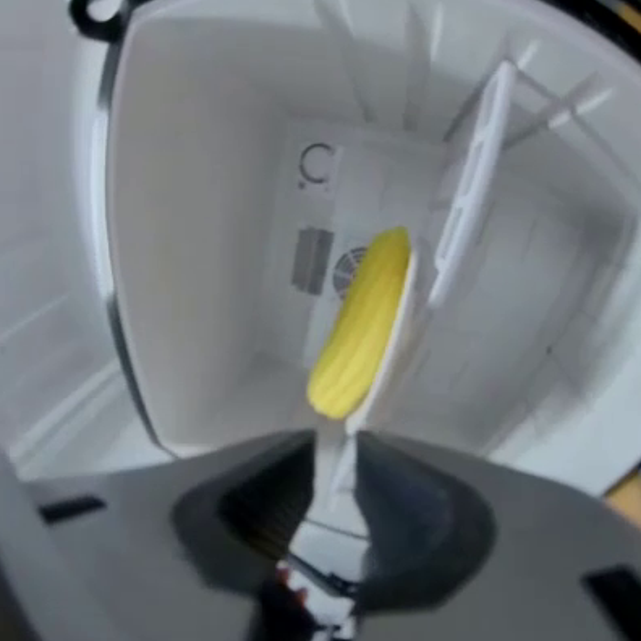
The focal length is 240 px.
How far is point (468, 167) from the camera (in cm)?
11.3
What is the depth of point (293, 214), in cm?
29.6
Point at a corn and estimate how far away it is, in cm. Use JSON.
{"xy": [360, 326], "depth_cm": 15.9}
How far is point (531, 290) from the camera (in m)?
0.252
